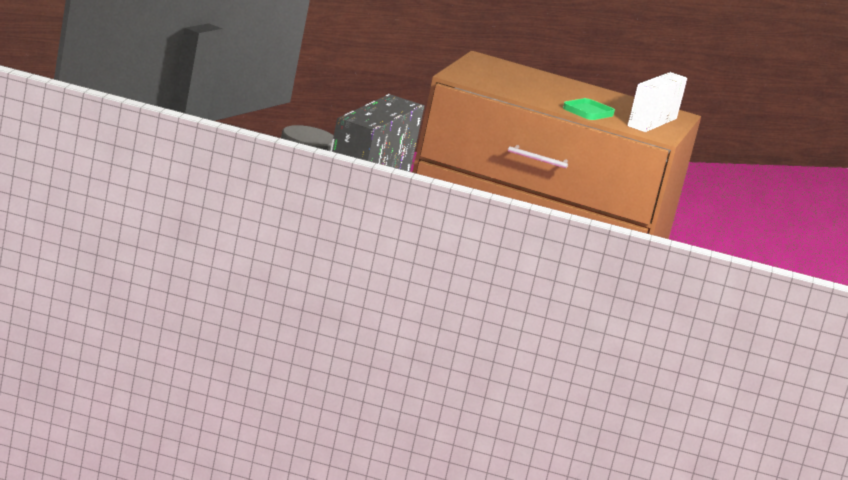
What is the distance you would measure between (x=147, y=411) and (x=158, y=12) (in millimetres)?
559

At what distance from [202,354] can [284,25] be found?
70.0cm

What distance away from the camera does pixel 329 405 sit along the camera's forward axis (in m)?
2.50

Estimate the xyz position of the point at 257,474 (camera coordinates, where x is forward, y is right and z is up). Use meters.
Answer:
(2.546, -0.207, -0.292)

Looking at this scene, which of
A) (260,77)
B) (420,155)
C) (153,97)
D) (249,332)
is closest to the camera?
(249,332)

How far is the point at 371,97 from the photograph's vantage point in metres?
6.37

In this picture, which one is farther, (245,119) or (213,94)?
(245,119)

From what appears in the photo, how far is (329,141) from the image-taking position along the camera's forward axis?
2.98 meters

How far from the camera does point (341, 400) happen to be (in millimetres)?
2493

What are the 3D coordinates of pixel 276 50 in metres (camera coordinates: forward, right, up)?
(3.039, -0.219, 0.282)

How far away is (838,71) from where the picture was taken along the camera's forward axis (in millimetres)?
7201

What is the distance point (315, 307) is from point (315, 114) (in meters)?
3.88

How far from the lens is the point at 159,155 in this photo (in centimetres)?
243.9

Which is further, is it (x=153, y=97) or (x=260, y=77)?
(x=260, y=77)

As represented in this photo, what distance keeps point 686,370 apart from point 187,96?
0.85 m

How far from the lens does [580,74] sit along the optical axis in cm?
670.0

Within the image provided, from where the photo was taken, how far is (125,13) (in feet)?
8.83

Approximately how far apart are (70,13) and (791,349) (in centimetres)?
99.3

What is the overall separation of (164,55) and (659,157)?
1524 millimetres

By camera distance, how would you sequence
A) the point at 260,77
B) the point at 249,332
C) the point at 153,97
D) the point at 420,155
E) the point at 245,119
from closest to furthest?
the point at 249,332 → the point at 153,97 → the point at 260,77 → the point at 420,155 → the point at 245,119

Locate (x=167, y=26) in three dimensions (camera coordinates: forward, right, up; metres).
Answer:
(2.782, -0.349, 0.291)

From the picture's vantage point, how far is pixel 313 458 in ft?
8.28

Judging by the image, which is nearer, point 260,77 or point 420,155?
point 260,77
